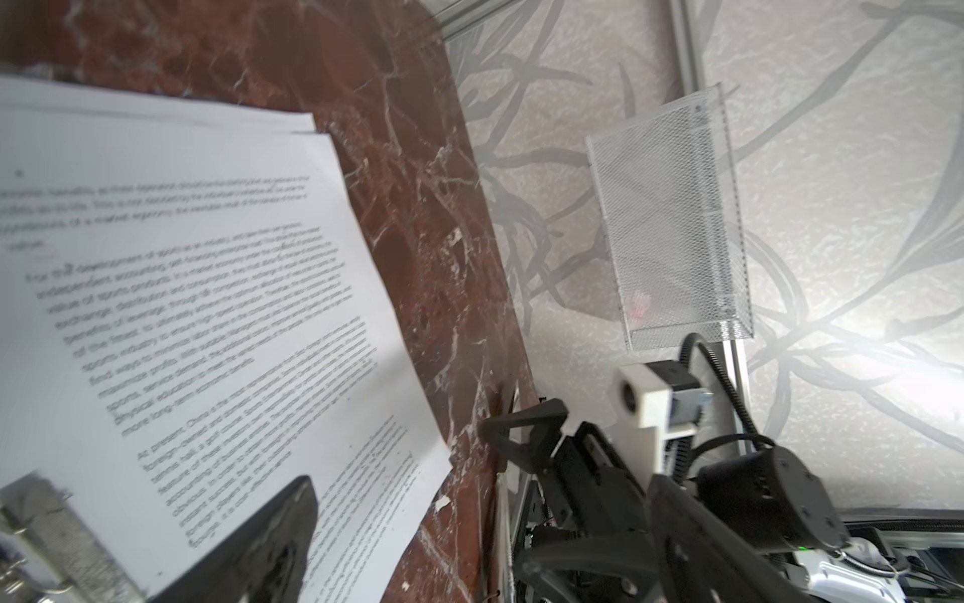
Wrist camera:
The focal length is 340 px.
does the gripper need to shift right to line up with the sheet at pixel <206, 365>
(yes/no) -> no
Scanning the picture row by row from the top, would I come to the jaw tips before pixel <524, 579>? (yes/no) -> Yes.
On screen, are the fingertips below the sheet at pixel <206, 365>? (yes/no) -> Yes.
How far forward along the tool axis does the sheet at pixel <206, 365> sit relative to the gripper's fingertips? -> Looks like 7.5 centimeters.
